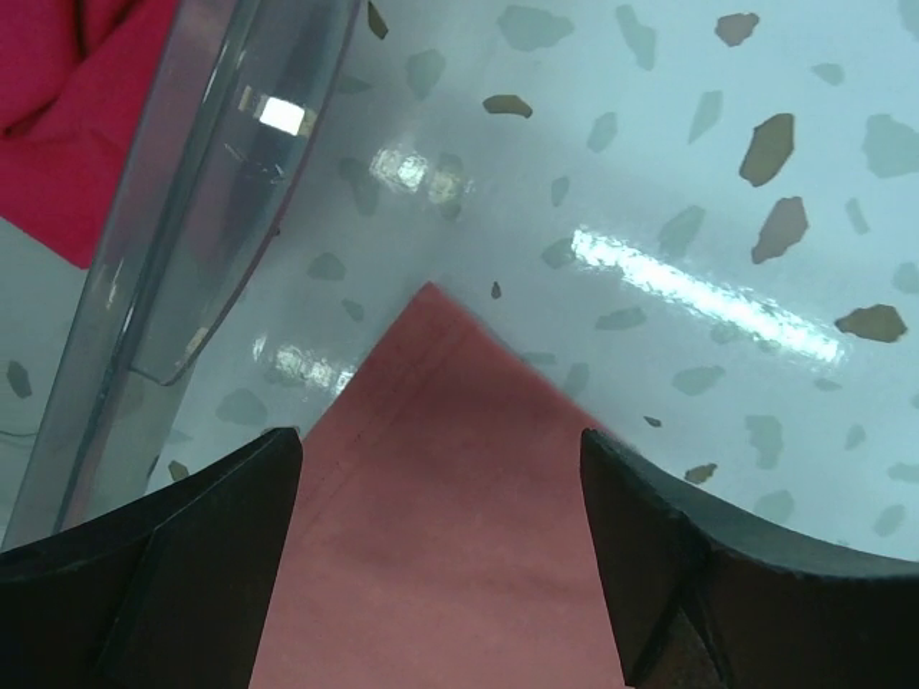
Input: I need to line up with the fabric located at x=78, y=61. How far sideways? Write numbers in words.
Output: left ten centimetres
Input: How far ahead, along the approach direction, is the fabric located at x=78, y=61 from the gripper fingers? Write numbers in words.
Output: eight centimetres
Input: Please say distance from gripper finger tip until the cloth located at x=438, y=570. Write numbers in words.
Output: seven centimetres
